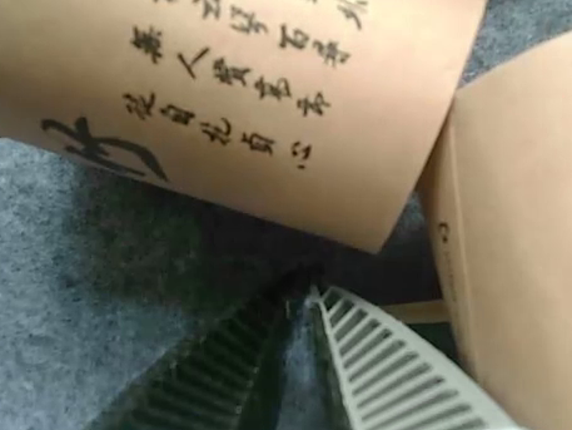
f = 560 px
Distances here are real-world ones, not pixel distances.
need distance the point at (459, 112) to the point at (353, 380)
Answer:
My estimate is 1.8 inches.
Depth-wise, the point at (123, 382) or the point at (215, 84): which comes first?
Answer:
Looks like the point at (215, 84).
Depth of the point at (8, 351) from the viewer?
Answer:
Maybe 6.0 inches.
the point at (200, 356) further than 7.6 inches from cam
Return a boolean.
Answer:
False
